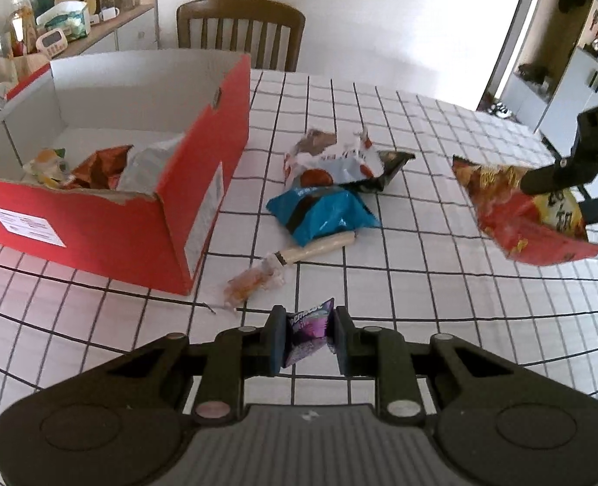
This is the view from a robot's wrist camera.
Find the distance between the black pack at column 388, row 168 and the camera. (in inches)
11.5
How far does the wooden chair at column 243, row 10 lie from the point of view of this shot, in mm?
823
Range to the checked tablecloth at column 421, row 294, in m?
0.251
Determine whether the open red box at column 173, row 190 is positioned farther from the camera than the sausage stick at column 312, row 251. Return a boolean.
false
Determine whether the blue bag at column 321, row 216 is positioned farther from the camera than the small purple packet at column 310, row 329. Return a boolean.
true
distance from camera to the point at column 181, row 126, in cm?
33.8
